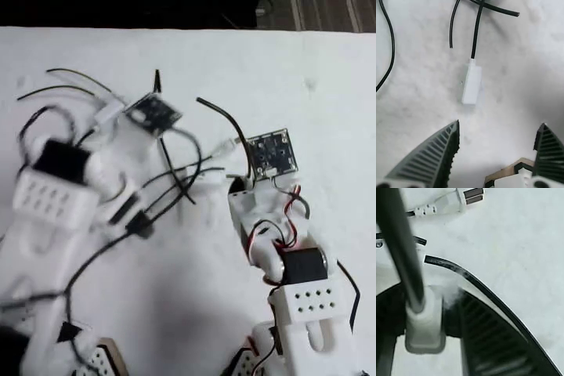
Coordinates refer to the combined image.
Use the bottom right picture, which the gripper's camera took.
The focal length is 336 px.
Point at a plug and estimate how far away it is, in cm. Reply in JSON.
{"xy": [424, 330], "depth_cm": 11.5}
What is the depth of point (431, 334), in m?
0.12
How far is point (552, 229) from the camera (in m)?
0.26
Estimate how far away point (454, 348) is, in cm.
21.5
